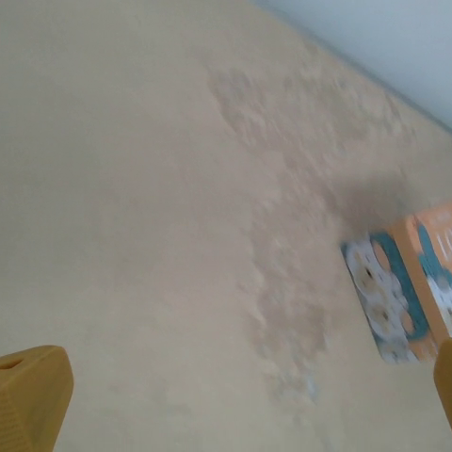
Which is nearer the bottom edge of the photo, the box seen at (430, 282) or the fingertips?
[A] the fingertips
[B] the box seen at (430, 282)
A
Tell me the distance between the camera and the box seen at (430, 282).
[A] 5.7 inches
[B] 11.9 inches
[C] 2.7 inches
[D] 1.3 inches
B
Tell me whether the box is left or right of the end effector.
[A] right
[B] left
A
